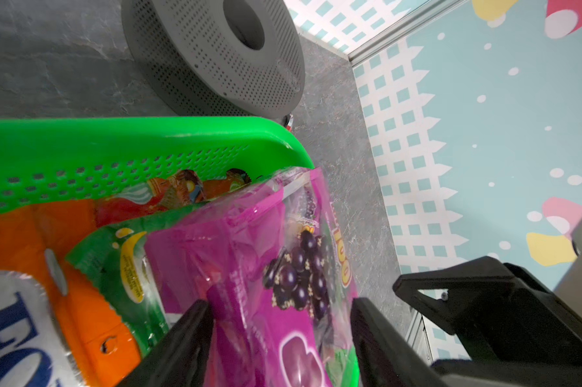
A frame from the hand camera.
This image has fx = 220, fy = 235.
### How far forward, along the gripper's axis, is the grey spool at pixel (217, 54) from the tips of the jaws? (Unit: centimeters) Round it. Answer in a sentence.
Counting only the direction the gripper points, the grey spool at pixel (217, 54) is ahead of the jaw tips by 17 centimeters.

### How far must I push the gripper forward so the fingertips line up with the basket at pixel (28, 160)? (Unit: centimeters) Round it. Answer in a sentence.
Along the gripper's pointing direction, the basket at pixel (28, 160) lies ahead of the fingertips by 2 centimeters.

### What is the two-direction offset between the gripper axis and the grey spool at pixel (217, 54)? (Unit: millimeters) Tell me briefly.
Shift 55 millimeters left and 101 millimeters up.

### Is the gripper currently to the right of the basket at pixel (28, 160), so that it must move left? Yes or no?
yes

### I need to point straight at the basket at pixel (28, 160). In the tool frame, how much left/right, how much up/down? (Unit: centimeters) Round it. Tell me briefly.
The gripper should go 10 centimeters left and 6 centimeters up.

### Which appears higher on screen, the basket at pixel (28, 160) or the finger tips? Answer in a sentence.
In the picture, the basket at pixel (28, 160) appears higher than the finger tips.

